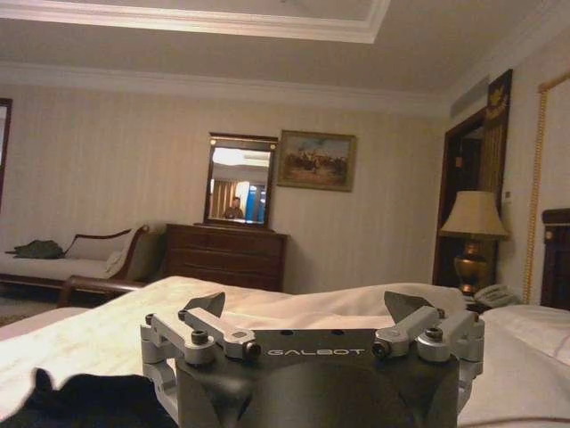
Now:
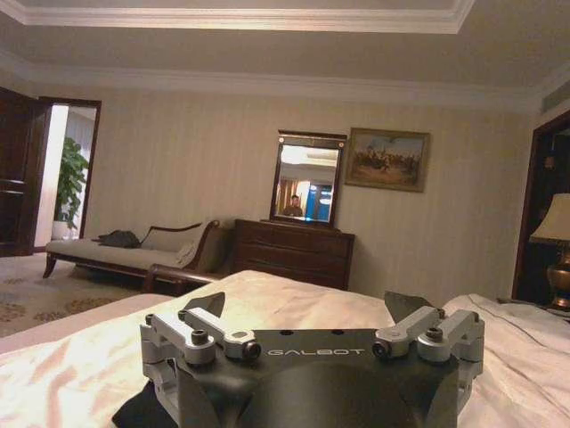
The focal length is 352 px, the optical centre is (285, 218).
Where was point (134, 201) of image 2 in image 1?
[55, 208]
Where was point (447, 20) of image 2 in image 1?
[363, 30]
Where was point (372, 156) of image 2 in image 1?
[303, 157]
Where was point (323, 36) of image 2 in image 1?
[249, 40]
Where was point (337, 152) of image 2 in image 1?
[268, 153]
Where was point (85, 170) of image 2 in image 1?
out of view
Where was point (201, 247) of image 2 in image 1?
[130, 254]
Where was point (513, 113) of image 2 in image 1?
[428, 118]
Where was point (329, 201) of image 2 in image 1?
[262, 203]
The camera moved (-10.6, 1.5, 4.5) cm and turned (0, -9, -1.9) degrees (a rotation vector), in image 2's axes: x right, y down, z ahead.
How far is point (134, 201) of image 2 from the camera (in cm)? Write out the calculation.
In image 1: (55, 208)
Lens distortion: small
Corrected for the turn = (55, 208) rotated by (0, 9, 1.9) degrees = (127, 203)
Disparity in x = 127 - 134 = -7 px, too small to triangulate
Depth ≈ 403.5 cm
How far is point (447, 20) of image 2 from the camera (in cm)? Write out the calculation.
In image 1: (363, 30)
Lens distortion: small
Corrected for the turn = (363, 30) rotated by (0, 9, 1.9) degrees = (430, 24)
Disparity in x = 430 - 447 = -17 px
Pixels from centre = 430 - 285 = 145 px
Depth = (focal length × move right - pixels from centre × move ahead) / disparity = (352 × (-10.6) - 145 × 4.5) / (-17) = (-3731.2 - 652.5) / (-17) = -4383.7 / (-17) = 257.9 cm
